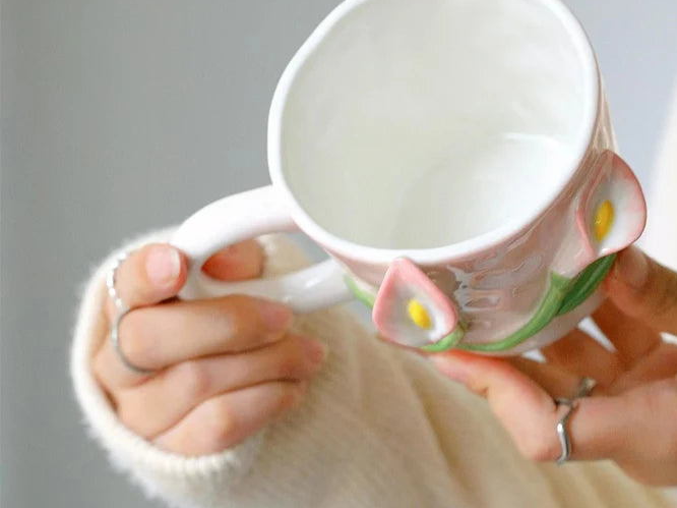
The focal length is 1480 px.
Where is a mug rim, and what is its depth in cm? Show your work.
Position in the image: (490, 234)
Endpoints: (295, 219), (572, 14)
Size in pixels = sqrt((572 - 295)^2 + (219 - 14)^2) = 345 px
Real size: about 8.0 cm
Distance from the camera = focal length * real size / size in pixels = 1480 * 8.0 / 345 = 34.3 cm
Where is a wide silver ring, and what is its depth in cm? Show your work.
Position in the image: (565, 417)
Endpoints: (556, 464), (586, 376)
Size in pixels = sqrt((586 - 556)^2 + (464 - 376)^2) = 93 px
Real size: about 2.7 cm
Distance from the camera = focal length * real size / size in pixels = 1480 * 2.7 / 93 = 43.0 cm
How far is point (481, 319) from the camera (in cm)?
35.3
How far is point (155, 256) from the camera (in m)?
0.38
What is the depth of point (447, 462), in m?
0.49
